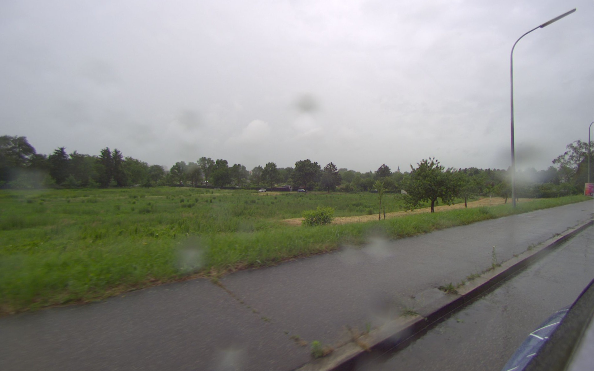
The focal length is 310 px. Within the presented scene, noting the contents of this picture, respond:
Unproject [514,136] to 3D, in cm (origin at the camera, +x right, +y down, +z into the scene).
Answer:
(1077, -213, 1492)

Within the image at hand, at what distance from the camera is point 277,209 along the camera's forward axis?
39432mm

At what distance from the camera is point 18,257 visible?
14579 mm

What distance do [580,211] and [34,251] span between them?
26394 mm

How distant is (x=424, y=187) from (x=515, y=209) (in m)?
20.5

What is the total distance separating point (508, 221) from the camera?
34.2 ft

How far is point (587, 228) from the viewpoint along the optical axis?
10.4 meters

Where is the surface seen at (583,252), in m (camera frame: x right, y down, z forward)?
(6.39, 1.48, 6.75)

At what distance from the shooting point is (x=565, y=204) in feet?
62.1

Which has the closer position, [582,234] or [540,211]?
[582,234]

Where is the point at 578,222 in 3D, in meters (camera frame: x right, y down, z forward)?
(9.97, 1.37, 10.73)

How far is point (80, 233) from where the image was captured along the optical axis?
22.3m

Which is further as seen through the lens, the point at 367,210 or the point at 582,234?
the point at 367,210

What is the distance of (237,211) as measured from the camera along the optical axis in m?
35.5

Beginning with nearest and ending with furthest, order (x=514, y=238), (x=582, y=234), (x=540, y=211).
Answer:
1. (x=514, y=238)
2. (x=582, y=234)
3. (x=540, y=211)

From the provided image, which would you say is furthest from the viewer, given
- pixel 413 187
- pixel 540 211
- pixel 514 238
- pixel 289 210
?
pixel 289 210

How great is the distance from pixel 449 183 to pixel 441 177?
150cm

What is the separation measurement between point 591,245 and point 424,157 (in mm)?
29349

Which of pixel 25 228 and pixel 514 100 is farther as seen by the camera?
pixel 25 228

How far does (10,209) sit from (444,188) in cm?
5491

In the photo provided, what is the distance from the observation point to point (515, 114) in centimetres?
1495

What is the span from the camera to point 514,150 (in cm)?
1495

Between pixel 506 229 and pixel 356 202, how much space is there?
161ft
